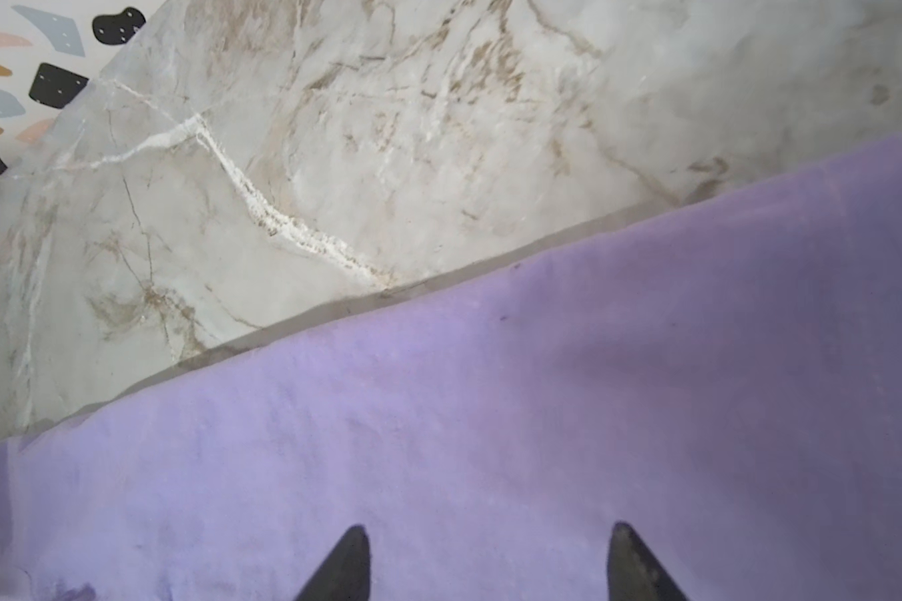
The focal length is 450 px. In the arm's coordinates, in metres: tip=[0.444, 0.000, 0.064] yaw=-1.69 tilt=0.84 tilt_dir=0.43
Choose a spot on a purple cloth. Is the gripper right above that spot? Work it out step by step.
Purple cloth: pixel (723, 375)
Where the gripper would land: (558, 506)
Error right in the image ≈ 0.046 m
Error up in the image ≈ 0.034 m
Image right, in the arm's axes = (cos(yaw), sin(yaw)) = (cos(-1.69), sin(-1.69)) = (-0.119, -0.993)
Image up, in the arm's axes = (-sin(yaw), cos(yaw)) = (0.993, -0.119)
Move = error right * image right + error up * image up = 0.046 * (-0.119, -0.993) + 0.034 * (0.993, -0.119) = (0.028, -0.050) m
Goal = tip + move = (0.444, 0.000) + (0.028, -0.050) = (0.472, -0.050) m
Length of the move = sqrt(0.028^2 + (-0.050)^2) = 0.057 m
Lined up (within 0.02 m)? 0.057 >= 0.02, so no
